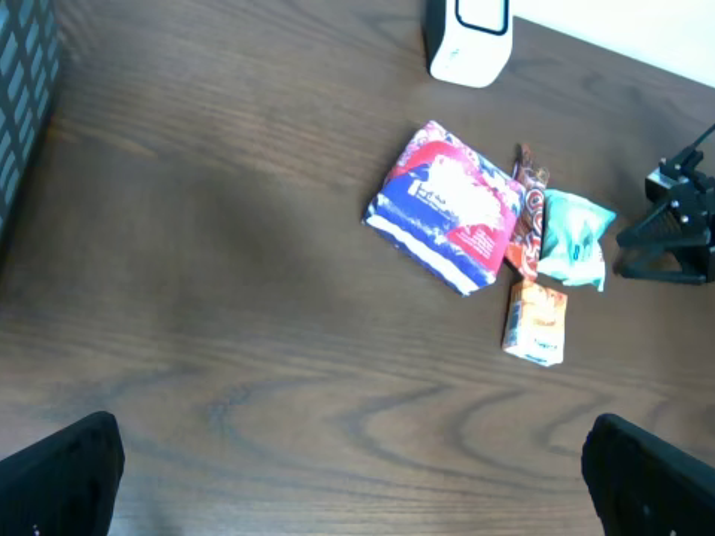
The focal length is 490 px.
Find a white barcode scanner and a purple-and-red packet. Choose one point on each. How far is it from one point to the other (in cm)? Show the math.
White barcode scanner: pixel (469, 24), depth ~ 52.4 cm
Purple-and-red packet: pixel (446, 203), depth ~ 46.4 cm
Gap in the image plane ~ 20.7 cm
Depth gap = 52.4 - 46.4 = 6.0 cm
Distance = sqrt(gap in the image plane**2 + depth gap**2) = sqrt(20.7**2 + 6.0**2) = 21.6 cm
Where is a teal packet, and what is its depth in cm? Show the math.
Location: (572, 262)
Edge pixels: (566, 285), (582, 197)
Span in the image = sqrt((582 - 566)**2 + (285 - 197)**2) = 89 px
True span ~ 10.2 cm
Distance = focal length * true span / span in the image = 490 * 10.2 / 89 = 56.2 cm
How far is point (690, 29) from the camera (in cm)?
69.4
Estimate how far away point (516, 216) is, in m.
0.504
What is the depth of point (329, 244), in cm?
45.4
